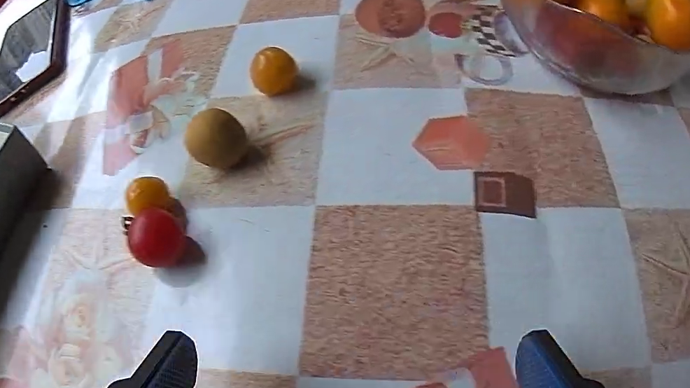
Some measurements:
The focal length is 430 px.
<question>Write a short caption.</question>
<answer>Small round fruits are scattered on a checked tablecloth near a clear bowl.</answer>
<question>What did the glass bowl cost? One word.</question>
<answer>Unknown</answer>
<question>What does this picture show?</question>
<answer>A checked tablecloth with a few small round fruits on it, a clear bowl of fruit at the upper right, and dark gripper tips at the bottom edge.</answer>
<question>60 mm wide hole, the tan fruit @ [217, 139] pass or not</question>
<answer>yep</answer>
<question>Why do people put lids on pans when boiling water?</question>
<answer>A lid traps heat, so the water boils faster.</answer>
